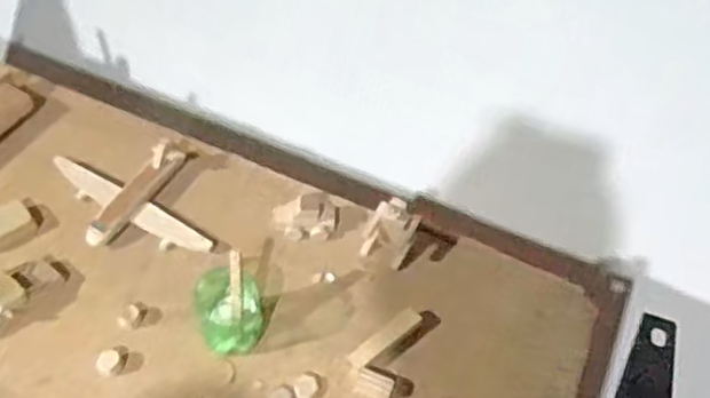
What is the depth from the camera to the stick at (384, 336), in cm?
70.9
